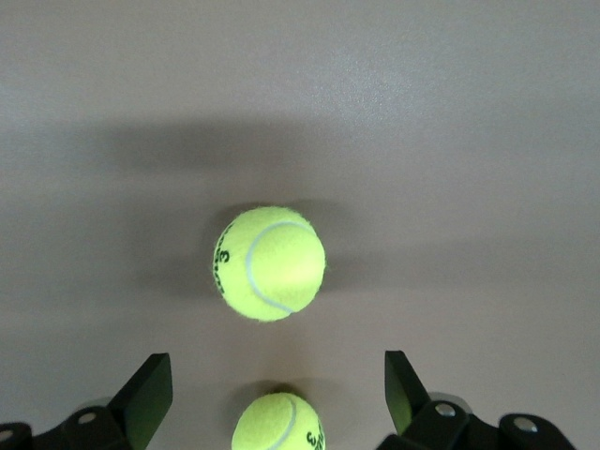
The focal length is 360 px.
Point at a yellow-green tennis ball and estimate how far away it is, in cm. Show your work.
Pixel: (279, 421)
Endpoints: (239, 421), (319, 421)
Size in the image = 319 - 239 = 80 px
Actual size: about 5.7 cm
Distance from the camera = focal length * actual size / size in the image = 360 * 5.7 / 80 = 25.6 cm
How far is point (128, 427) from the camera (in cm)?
11.4
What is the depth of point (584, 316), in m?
0.276
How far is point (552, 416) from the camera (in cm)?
30.3
